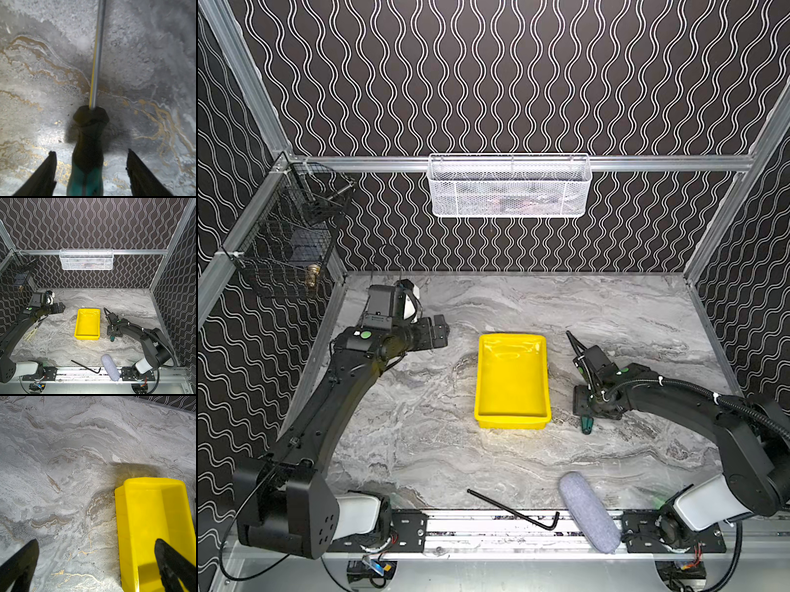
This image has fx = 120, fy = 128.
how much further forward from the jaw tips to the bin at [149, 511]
206 mm
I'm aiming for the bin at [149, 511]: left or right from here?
right
